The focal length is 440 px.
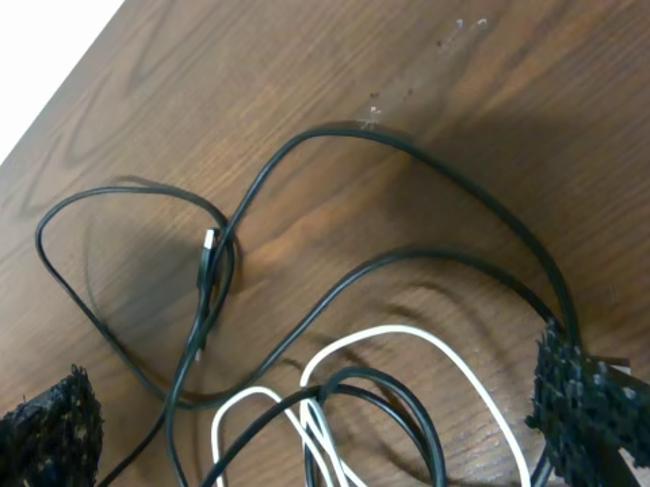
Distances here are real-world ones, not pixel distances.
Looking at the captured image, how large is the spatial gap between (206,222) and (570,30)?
0.233 meters

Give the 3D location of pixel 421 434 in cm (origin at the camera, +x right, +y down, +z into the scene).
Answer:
(4.4, 8.8, 20.4)

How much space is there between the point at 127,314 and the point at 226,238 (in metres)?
0.112

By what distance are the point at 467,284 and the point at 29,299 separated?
40.7 cm

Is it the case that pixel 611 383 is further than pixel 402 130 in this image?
No

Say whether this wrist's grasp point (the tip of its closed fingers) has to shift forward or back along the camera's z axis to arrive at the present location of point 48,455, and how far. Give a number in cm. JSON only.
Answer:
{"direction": "back", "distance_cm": 1.9}

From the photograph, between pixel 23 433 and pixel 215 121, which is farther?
pixel 215 121

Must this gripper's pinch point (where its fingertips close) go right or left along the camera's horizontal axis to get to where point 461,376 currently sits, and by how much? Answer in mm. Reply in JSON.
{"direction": "right", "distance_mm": 66}

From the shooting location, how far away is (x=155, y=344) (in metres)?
0.305

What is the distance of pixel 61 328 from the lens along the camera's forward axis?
14.55 inches

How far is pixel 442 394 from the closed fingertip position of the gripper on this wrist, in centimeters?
12.8

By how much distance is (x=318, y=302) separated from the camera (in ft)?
0.801

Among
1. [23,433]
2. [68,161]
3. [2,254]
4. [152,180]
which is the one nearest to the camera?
[23,433]

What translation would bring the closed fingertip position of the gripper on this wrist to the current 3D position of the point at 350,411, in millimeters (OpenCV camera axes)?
(18, 51, 129)

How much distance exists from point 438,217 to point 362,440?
116 mm

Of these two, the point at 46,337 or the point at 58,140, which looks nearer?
the point at 46,337

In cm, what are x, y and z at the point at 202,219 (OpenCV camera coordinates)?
(-8.6, -1.7, 30.5)

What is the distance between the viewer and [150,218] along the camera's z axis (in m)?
0.335

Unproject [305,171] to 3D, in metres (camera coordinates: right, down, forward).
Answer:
(-0.012, -0.044, 0.266)

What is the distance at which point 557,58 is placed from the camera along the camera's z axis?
20.5 cm

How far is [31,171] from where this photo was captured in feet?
1.499

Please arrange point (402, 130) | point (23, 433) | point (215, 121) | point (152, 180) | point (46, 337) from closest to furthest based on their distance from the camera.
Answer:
point (23, 433)
point (402, 130)
point (215, 121)
point (152, 180)
point (46, 337)

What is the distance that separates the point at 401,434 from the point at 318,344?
0.061m

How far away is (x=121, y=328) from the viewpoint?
1.077 ft

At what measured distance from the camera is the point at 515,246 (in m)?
0.199

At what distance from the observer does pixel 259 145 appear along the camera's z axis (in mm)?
290

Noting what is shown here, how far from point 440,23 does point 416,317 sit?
0.515ft
